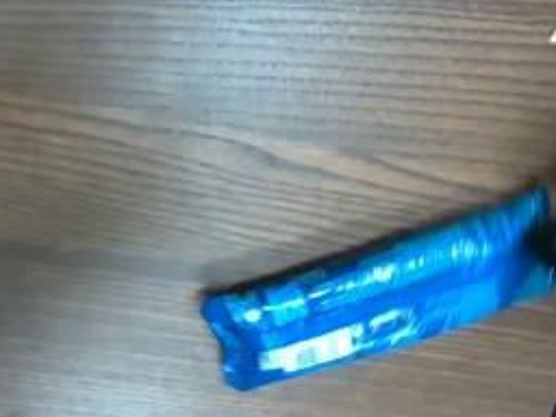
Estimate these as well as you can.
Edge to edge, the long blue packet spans 6cm.
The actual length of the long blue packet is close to 17cm.
